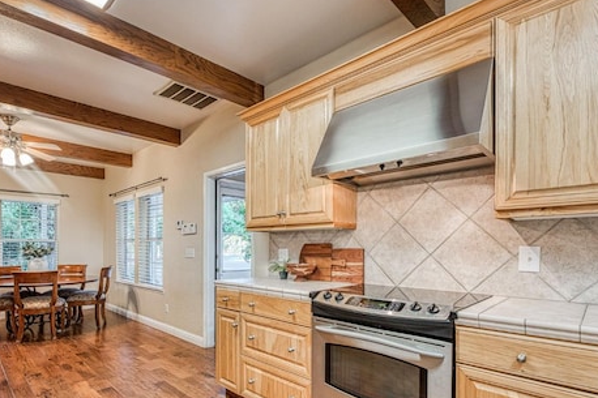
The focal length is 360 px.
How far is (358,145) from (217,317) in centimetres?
173

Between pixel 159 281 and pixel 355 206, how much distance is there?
3.72m

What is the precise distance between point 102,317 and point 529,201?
18.1 ft

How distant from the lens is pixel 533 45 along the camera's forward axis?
1697 millimetres

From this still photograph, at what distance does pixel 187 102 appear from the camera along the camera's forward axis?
13.1 feet

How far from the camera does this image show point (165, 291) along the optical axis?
4878mm

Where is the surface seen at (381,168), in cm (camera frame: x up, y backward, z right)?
(17, -217, 48)

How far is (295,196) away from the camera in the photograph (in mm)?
2602

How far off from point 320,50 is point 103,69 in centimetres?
191

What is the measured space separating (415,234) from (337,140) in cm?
77

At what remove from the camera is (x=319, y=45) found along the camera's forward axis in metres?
2.91

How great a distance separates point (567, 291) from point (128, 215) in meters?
6.07

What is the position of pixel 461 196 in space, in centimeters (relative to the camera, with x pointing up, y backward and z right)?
(1, -216, 93)

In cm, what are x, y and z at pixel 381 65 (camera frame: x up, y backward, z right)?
(77, -222, 48)

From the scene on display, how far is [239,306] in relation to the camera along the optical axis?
2576 mm

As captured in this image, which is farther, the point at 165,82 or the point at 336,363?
the point at 165,82

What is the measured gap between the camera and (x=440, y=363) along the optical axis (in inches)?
61.9

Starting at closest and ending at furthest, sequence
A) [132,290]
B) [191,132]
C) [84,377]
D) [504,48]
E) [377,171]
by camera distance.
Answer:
[504,48] < [377,171] < [84,377] < [191,132] < [132,290]

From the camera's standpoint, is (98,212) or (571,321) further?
(98,212)

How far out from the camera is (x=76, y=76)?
3.30 metres

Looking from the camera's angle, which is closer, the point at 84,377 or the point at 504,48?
the point at 504,48

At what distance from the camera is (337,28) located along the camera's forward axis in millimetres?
2698

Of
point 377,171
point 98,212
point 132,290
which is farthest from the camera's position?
point 98,212
